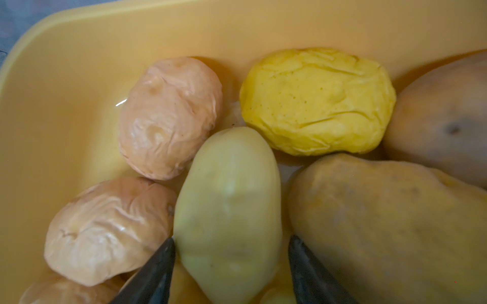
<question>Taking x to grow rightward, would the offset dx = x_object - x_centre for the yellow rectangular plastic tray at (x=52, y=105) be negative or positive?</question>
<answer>negative</answer>
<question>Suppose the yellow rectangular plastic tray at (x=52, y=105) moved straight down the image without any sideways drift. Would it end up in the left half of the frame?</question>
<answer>yes</answer>
